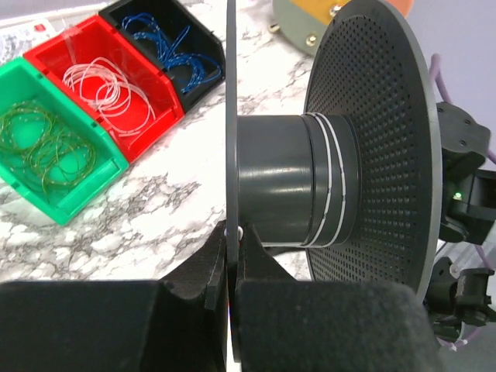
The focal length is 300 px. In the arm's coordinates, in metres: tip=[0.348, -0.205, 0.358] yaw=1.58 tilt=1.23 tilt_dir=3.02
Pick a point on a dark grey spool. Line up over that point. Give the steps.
Dark grey spool: pixel (279, 178)
Where the gripper would land: (161, 272)
Gap right in the picture ≈ 0.016 m
Gap up in the picture ≈ 0.023 m
Picture right, in the arm's axes = (cos(yaw), sin(yaw)) = (cos(1.58), sin(1.58)) = (-0.009, 1.000)
Picture up, in the arm's axes = (-sin(yaw), cos(yaw)) = (-1.000, -0.009)
Move = gap right × picture right + gap up × picture up = 0.016 × (-0.009, 1.000) + 0.023 × (-1.000, -0.009) = (-0.023, 0.016) m
Target = tip + move = (0.348, -0.205) + (-0.023, 0.016) = (0.325, -0.189) m
Length of the move = √((-0.023)² + 0.016²) = 0.028 m
Lined up before moving (within 0.02 m)? 0.028 ≥ 0.02, so no
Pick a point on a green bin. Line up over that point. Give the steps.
Green bin: pixel (70, 194)
Where the gripper would land: (161, 272)
Gap right in the picture ≈ -0.130 m
Gap up in the picture ≈ 0.090 m
Picture right, in the arm's axes = (cos(yaw), sin(yaw)) = (cos(1.58), sin(1.58)) = (-0.009, 1.000)
Picture up, in the arm's axes = (-sin(yaw), cos(yaw)) = (-1.000, -0.009)
Move = gap right × picture right + gap up × picture up = -0.130 × (-0.009, 1.000) + 0.090 × (-1.000, -0.009) = (-0.089, -0.131) m
Target = tip + move = (0.348, -0.205) + (-0.089, -0.131) = (0.259, -0.336) m
Length of the move = √((-0.089)² + (-0.131)²) = 0.158 m
Lined up before moving (within 0.02 m)? 0.158 ≥ 0.02, so no
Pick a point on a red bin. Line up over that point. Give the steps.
Red bin: pixel (46, 58)
Where the gripper would land: (161, 272)
Gap right in the picture ≈ -0.185 m
Gap up in the picture ≈ 0.266 m
Picture right, in the arm's axes = (cos(yaw), sin(yaw)) = (cos(1.58), sin(1.58)) = (-0.009, 1.000)
Picture up, in the arm's axes = (-sin(yaw), cos(yaw)) = (-1.000, -0.009)
Move = gap right × picture right + gap up × picture up = -0.185 × (-0.009, 1.000) + 0.266 × (-1.000, -0.009) = (-0.264, -0.187) m
Target = tip + move = (0.348, -0.205) + (-0.264, -0.187) = (0.084, -0.392) m
Length of the move = √((-0.264)² + (-0.187)²) = 0.324 m
Lined up before moving (within 0.02 m)? 0.324 ≥ 0.02, so no
